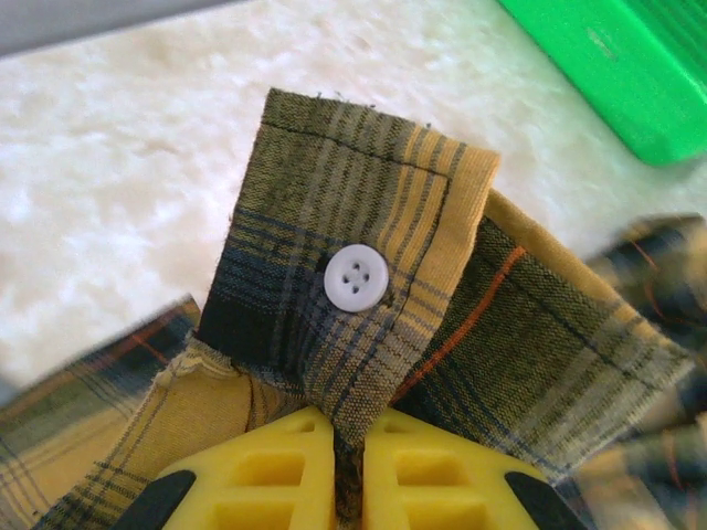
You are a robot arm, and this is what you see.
Please compute the straight-line distance between the cuff seen at 331,254 and the spot at 650,215. Report lengths in inches.
Answer: ~19.3 inches.
Depth to the spot at 650,215, please. Report lengths in inches.
Answer: ~17.6 inches.
What is the Euclidean distance between the spot at 456,169 and the spot at 271,112 (inches)?
Answer: ~1.5 inches.
Camera-to-cuff seen at 331,254 range (inches)?
Answer: ~3.1 inches.
Compared with the spot at 456,169, is the spot at 56,427 closer to the camera? Yes or no?
Answer: No.
